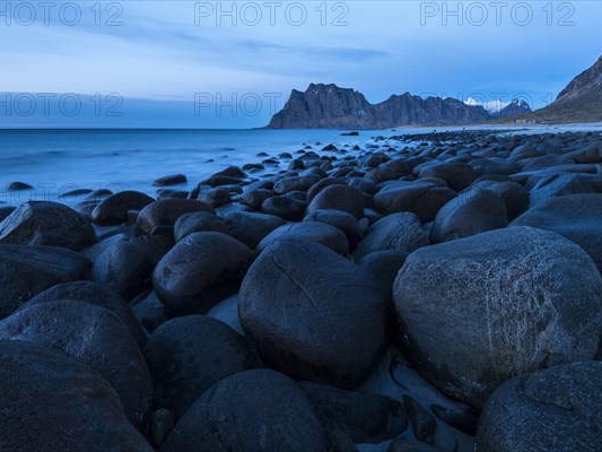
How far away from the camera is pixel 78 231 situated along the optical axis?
14.1 feet

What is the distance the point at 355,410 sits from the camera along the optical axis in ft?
6.31

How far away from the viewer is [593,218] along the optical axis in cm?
293

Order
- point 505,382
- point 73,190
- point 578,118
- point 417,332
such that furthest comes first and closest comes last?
point 578,118 > point 73,190 > point 417,332 > point 505,382

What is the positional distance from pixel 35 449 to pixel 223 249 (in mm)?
2080

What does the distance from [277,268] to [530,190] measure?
379cm

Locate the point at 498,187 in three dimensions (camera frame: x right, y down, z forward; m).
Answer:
(2.14, -0.42, 4.38)

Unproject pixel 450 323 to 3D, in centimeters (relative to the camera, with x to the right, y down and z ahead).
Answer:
(74, 48, 200)

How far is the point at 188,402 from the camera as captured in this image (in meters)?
2.01

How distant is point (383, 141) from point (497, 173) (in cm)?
2589

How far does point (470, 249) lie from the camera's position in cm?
223

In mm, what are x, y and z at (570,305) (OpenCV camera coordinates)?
(1234, 364, 1841)

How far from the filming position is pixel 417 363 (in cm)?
219

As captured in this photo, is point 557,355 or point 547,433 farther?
point 557,355

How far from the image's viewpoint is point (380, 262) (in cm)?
279

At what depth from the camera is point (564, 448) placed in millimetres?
1338

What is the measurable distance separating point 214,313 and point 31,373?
5.70 ft

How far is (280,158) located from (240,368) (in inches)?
637

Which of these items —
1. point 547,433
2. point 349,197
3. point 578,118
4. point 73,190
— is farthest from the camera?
point 578,118

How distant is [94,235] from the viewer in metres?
4.57

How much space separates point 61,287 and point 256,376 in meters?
1.50

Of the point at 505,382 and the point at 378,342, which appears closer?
the point at 505,382
